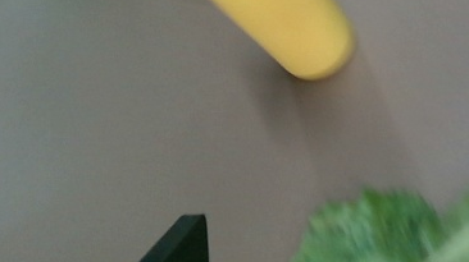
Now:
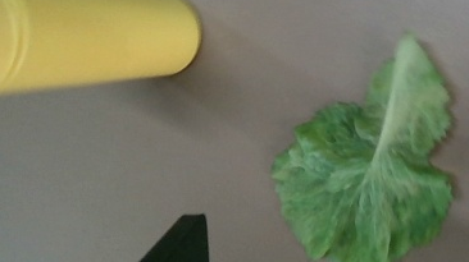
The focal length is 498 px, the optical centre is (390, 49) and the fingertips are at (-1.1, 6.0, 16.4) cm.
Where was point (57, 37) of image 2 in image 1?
out of view
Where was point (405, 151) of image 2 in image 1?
out of view
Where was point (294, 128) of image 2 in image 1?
[362, 189]
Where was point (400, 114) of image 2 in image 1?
out of view
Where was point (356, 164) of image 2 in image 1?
out of view
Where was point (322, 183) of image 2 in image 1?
[350, 260]
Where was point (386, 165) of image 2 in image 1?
out of view
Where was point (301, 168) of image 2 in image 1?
[343, 231]
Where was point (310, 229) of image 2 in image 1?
out of view
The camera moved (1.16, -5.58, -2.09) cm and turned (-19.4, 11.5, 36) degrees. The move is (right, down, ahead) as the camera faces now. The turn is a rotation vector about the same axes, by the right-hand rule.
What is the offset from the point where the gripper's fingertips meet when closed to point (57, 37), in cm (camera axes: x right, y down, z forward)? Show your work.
Match in image 1: out of view, so can't triangulate
Depth ≈ 26.2 cm
Right of the camera ≈ -17.8 cm
Down from the camera ≈ -0.6 cm
From the fingertips = (right, down, depth) − fingertips = (-17.8, -0.6, 26.2) − (-1.1, 6.0, 16.4) = (-16.7, -6.6, 9.8) cm
Between the fingers? no
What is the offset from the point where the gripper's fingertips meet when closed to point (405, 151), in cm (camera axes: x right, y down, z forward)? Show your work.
Match in image 1: out of view, so can't triangulate
Depth ≈ 32.3 cm
Right of the camera = (x − centre x) × depth ÷ focal length = (405 − 390) × 32.3 ÷ 498 = 1.0 cm
Down from the camera = (y − centre y) × depth ÷ focal length = (151 − 49) × 32.3 ÷ 498 = 6.6 cm
From the fingertips = (right, down, depth) − fingertips = (1.0, 6.6, 32.3) − (-1.1, 6.0, 16.4) = (2.1, 0.6, 15.9) cm
Between the fingers? no
